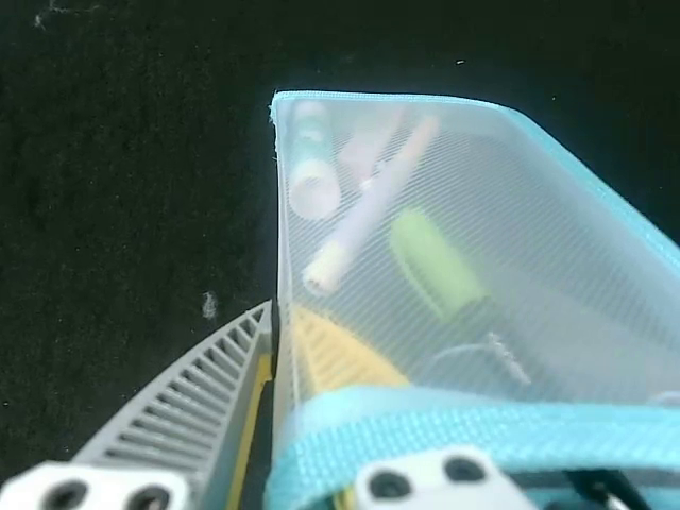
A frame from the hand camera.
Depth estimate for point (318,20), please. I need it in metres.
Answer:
The camera is 0.260 metres from point (318,20).
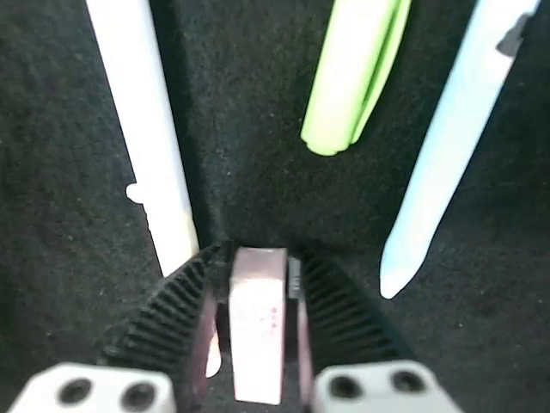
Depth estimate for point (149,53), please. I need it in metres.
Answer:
The camera is 0.092 metres from point (149,53).
